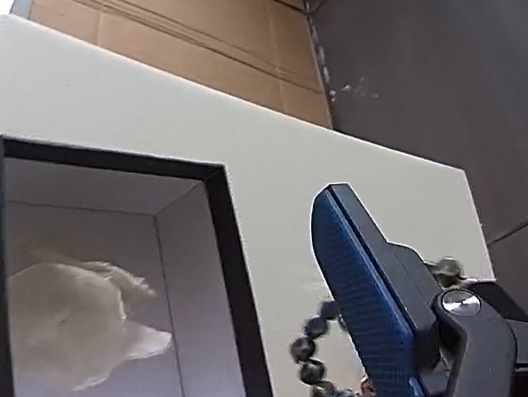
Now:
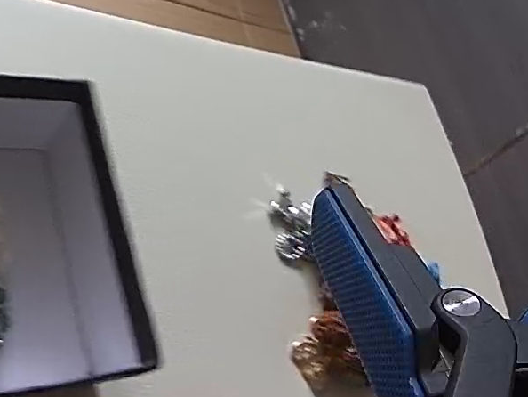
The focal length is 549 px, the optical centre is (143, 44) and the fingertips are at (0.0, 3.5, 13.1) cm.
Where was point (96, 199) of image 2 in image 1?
[219, 268]
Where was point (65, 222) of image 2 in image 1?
[169, 282]
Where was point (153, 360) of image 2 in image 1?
out of view
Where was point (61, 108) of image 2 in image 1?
[186, 184]
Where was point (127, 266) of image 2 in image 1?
[248, 326]
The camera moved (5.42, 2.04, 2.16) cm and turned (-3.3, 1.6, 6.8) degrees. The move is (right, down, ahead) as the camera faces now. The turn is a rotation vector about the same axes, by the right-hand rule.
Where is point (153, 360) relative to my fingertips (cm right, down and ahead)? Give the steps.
In image 1: out of view, so can't triangulate
Depth: about 15.5 cm
Right of the camera: about 0.3 cm
Down from the camera: about 10.1 cm
From the fingertips = (right, down, depth) - fingertips = (0.3, 10.1, 15.5) - (0.0, 3.5, 13.1) = (0.3, 6.6, 2.4) cm
Between the fingers? no
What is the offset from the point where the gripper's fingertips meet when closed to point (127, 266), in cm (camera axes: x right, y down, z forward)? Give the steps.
In image 1: (248, 326)
Lens distortion: too large to triangulate
Depth: about 17.8 cm
Right of the camera: about -0.6 cm
Down from the camera: about 7.6 cm
From the fingertips = (right, down, depth) - fingertips = (-0.6, 7.6, 17.8) - (0.0, 3.5, 13.1) = (-0.6, 4.1, 4.7) cm
Between the fingers? no
